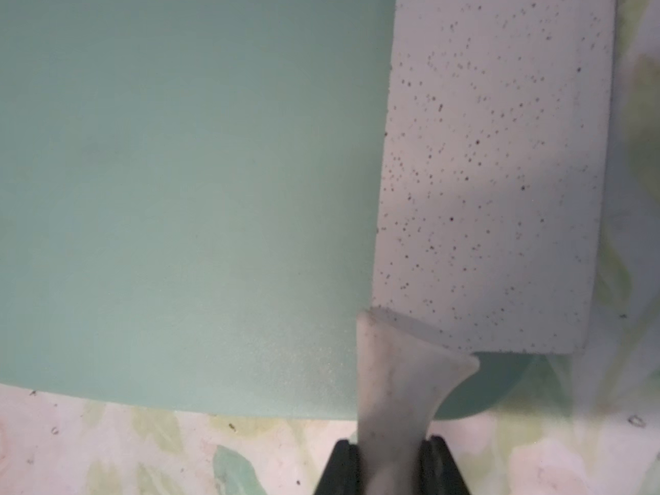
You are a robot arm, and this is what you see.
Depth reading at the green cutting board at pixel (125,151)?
14.6 cm
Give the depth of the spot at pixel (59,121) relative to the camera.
15.1 cm
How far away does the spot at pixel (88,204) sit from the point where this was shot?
15.3 cm
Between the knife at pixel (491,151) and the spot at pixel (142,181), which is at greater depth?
The spot at pixel (142,181)
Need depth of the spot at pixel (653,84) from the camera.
9.8 cm
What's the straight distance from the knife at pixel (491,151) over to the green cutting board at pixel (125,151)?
13.5 cm
